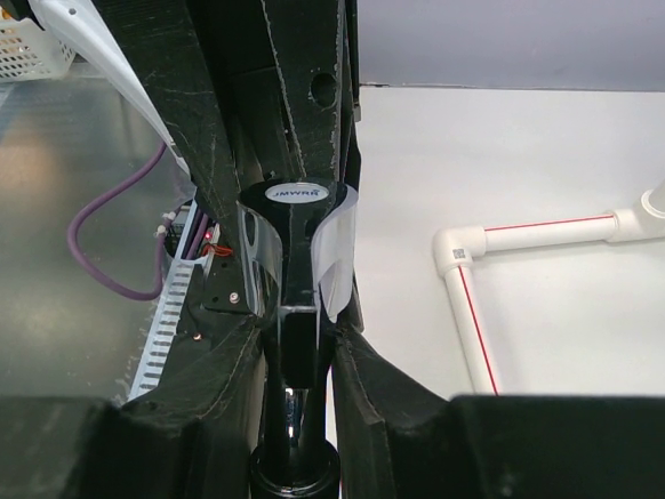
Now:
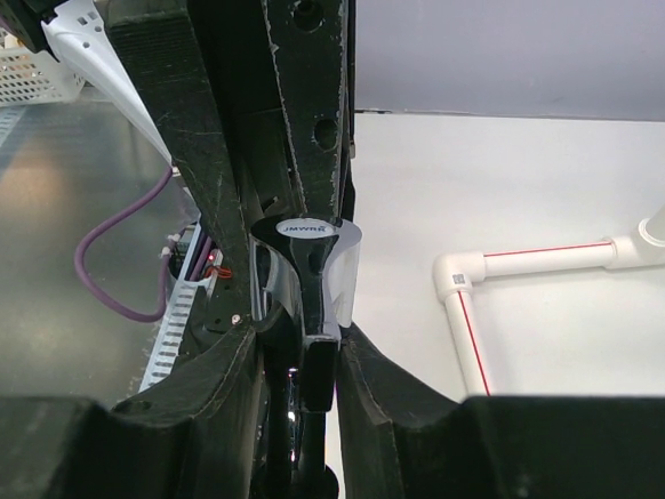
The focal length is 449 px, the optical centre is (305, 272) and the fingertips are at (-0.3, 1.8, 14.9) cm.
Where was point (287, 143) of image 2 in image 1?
[283, 102]
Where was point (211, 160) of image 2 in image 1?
[204, 122]
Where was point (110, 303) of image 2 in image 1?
[106, 281]
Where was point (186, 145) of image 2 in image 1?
[176, 107]
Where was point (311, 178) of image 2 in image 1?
[309, 139]
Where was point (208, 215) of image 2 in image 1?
[203, 181]
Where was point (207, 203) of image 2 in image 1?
[201, 169]
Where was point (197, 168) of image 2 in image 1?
[189, 131]
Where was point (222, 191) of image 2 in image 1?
[216, 155]
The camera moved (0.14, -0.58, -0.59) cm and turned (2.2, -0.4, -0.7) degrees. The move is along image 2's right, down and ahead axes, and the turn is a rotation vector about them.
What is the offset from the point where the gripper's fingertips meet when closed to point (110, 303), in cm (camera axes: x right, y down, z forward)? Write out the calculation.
Match in image 1: (106, 281)
Lens distortion: small
Without the rotation = (106, 281) rotated by (-2.2, 0.4, 0.7) degrees = (109, 296)
Disparity in y = 296 − 303 = -7 px, too small to triangulate
Estimated depth ≈ 35.3 cm
Right of the camera ≈ -15.5 cm
Down from the camera ≈ 2.4 cm
From the fingertips = (right, down, depth) − fingertips = (-15.5, 2.4, 35.3) − (-0.3, 1.8, 14.9) = (-15.2, 0.6, 20.4) cm
Would closing now pinch that exact spot? no
